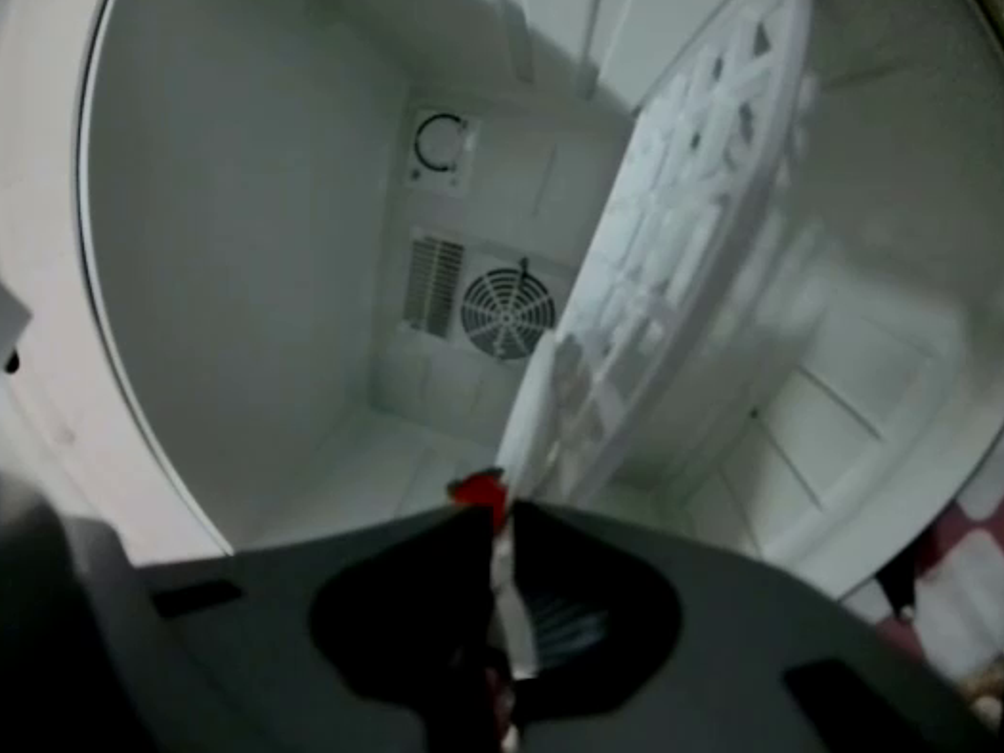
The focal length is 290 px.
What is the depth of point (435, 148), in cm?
19.1
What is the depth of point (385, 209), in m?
0.22
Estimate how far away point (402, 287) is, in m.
0.25
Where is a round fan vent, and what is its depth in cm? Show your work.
Position in the image: (509, 308)
Edge pixels: (467, 337), (548, 290)
Span in pixels = sqrt((548 - 467)**2 + (337 - 290)**2) = 94 px
True span ~ 8.2 cm
Distance from the camera = focal length * true span / span in pixels = 290 * 8.2 / 94 = 25.3 cm
